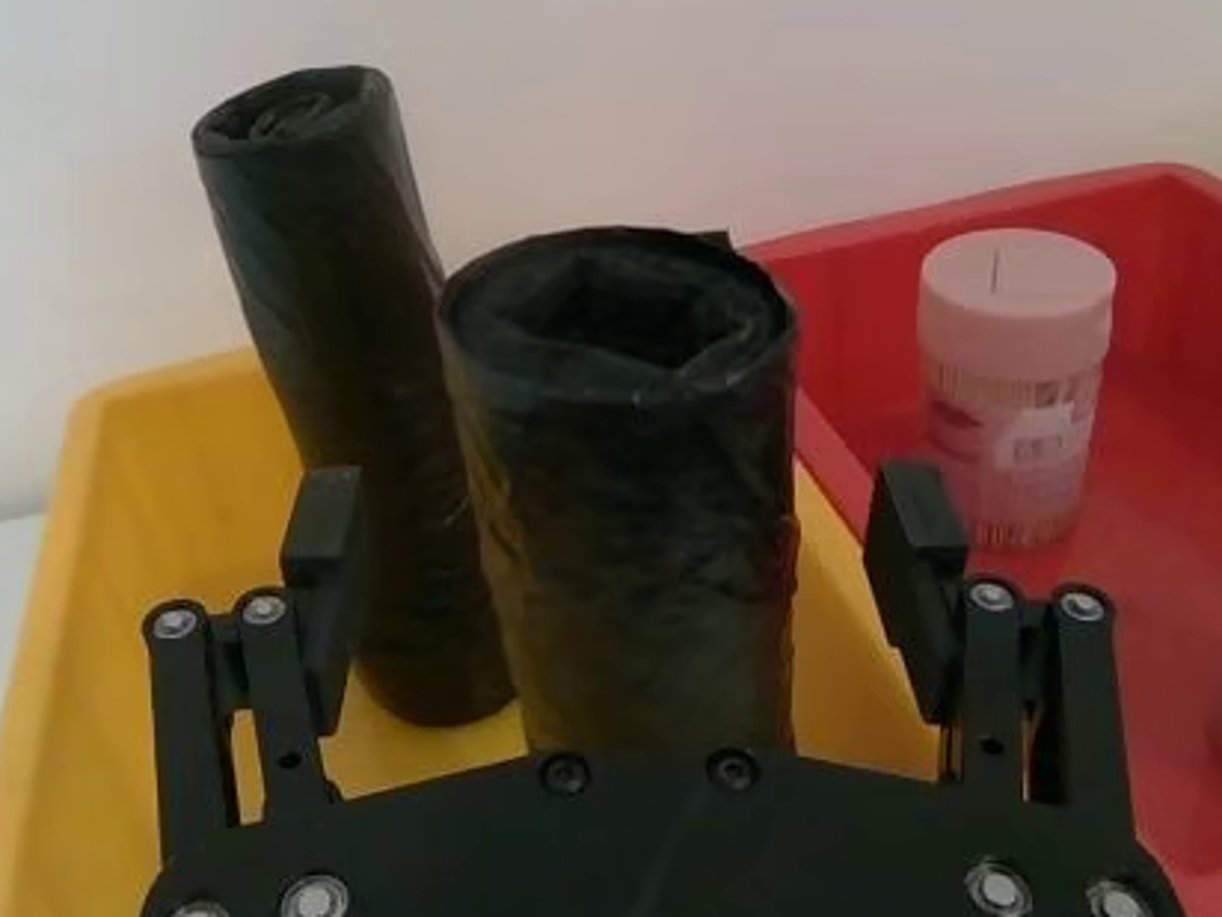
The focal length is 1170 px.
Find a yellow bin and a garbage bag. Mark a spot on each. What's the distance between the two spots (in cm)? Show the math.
Yellow bin: at (179, 473), depth ≈ 37.6 cm
Garbage bag: at (304, 161), depth ≈ 23.2 cm
Gap across the image ≈ 10.2 cm
Depth gap = 37.6 - 23.2 = 14.4 cm
Total distance = sqrt(gap across the image^2 + depth gap^2) = sqrt(10.2^2 + 14.4^2) = 17.6 cm
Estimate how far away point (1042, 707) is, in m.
0.144
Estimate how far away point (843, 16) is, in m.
0.396
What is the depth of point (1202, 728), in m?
0.293
